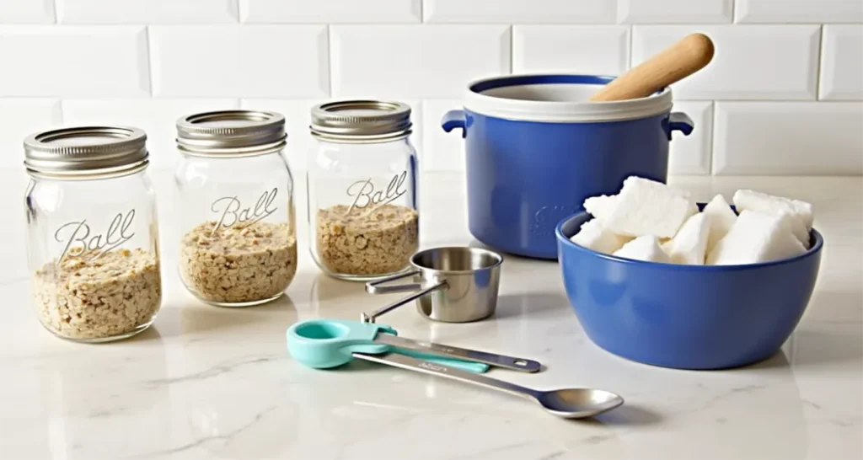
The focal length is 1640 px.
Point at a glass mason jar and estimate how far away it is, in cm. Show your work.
Pixel: (92, 232)
Edge pixels: (83, 129), (102, 341)
Size in the image = √((102 - 83)² + (341 - 129)²) = 213 px
Physical size ≈ 13.3 cm
Depth = focal length · physical size / size in the image = 1640 · 13.3 / 213 = 102.4 cm
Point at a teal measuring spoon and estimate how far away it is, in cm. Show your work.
Pixel: (383, 340)
Edge pixels: (286, 334), (540, 366)
Size in the image = √((540 - 286)² + (366 - 334)²) = 256 px
Physical size ≈ 15.2 cm
Depth = focal length · physical size / size in the image = 1640 · 15.2 / 256 = 97.4 cm
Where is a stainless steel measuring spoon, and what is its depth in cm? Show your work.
Pixel: (544, 399)
Edge pixels: (353, 353), (619, 404)
Size in the image = √((619 - 353)² + (404 - 353)²) = 271 px
Physical size ≈ 15.2 cm
Depth = focal length · physical size / size in the image = 1640 · 15.2 / 271 = 92.0 cm
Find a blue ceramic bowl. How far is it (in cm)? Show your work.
Pixel: (685, 303)
Edge pixels: (566, 292), (801, 313)
Size in the image = √((801 - 566)² + (313 - 292)²) = 236 px
Physical size ≈ 13.8 cm
Depth = focal length · physical size / size in the image = 1640 · 13.8 / 236 = 95.9 cm
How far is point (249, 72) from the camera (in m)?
1.455
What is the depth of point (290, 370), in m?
0.976
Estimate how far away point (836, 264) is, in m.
1.161
